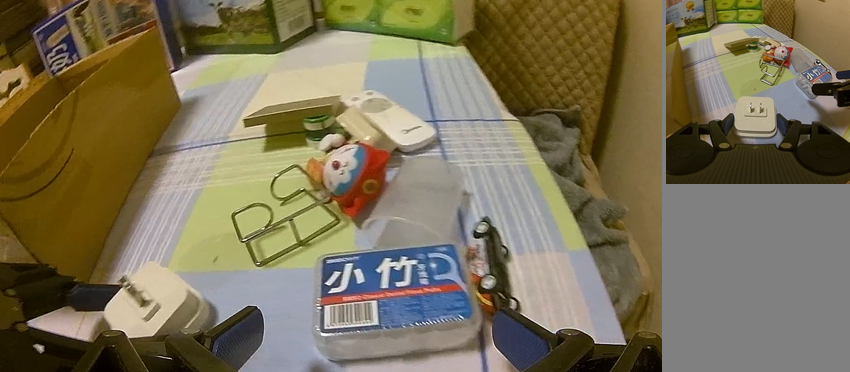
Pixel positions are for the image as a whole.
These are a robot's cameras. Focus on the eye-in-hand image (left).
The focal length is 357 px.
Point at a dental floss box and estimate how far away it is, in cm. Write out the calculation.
Location: (395, 301)
Edges: (314, 310), (473, 295)
Size in pixels = √((473 − 314)² + (310 − 295)²) = 160 px
True size ≈ 8.1 cm
Distance = focal length × true size ÷ size in pixels = 357 × 8.1 ÷ 160 = 18.1 cm
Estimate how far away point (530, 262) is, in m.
0.219
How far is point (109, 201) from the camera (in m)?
0.273
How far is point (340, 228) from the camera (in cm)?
25.4
